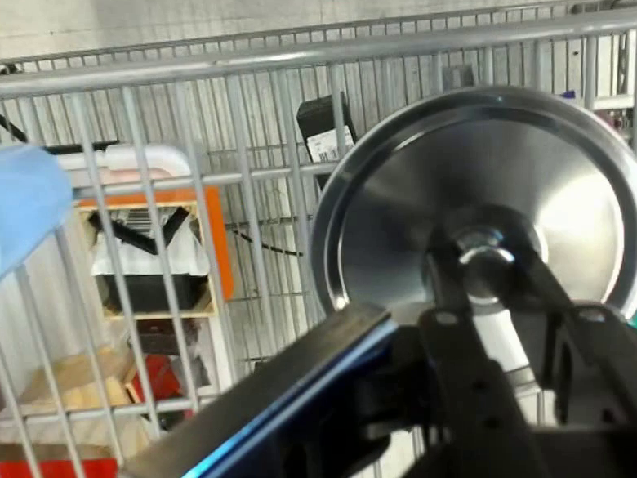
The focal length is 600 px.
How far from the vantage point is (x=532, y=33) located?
0.235 m

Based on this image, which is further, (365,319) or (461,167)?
(461,167)

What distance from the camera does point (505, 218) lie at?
173 mm

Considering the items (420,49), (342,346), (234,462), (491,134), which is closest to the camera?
(234,462)

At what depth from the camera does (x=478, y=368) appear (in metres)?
0.100

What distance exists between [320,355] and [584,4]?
0.905 metres

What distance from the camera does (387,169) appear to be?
7.00 inches

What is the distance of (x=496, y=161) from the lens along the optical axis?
173mm

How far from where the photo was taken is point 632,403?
0.292ft

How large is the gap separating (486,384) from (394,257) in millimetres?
92

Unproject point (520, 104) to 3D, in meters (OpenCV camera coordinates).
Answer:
(0.058, -0.039, 0.168)

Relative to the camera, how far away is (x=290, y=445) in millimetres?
97

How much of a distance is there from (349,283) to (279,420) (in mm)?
96

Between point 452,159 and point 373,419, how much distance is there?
8.5 cm

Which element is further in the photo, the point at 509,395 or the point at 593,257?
the point at 593,257

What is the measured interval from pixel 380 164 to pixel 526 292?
57 millimetres

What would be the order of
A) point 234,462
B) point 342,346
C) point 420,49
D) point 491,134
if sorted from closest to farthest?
1. point 234,462
2. point 342,346
3. point 491,134
4. point 420,49

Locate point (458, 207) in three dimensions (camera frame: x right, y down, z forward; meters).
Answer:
(0.042, -0.010, 0.178)

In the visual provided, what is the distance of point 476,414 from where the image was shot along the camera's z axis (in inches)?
3.50

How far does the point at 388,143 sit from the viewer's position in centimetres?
17.5

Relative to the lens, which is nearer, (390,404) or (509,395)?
(509,395)

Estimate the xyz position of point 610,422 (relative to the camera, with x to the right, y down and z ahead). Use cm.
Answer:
(5.0, 3.1, 9.8)
